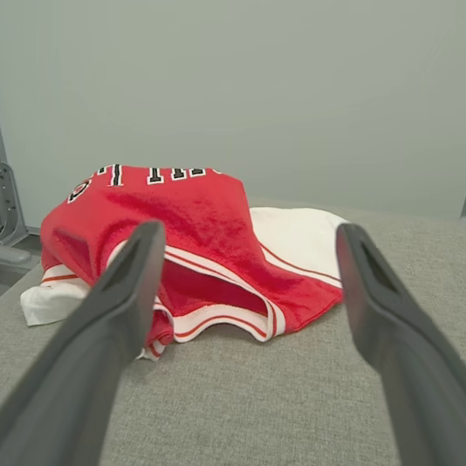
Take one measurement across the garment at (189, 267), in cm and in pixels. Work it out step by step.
Actual size ≈ 13.7 cm
Endpoints: (168, 344), (216, 171)
Apparent size = √((216 - 168)² + (344 - 171)²) = 180 px
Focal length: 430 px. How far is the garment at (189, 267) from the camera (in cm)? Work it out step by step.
Distance = focal length · actual size / apparent size = 430 · 13.7 / 180 = 32.7 cm
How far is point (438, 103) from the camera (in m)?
0.708
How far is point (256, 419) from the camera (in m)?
0.249
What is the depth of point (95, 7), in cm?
76.8
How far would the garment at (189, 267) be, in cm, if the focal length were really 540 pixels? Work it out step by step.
Distance = focal length · actual size / apparent size = 540 · 13.7 / 180 = 41.1 cm
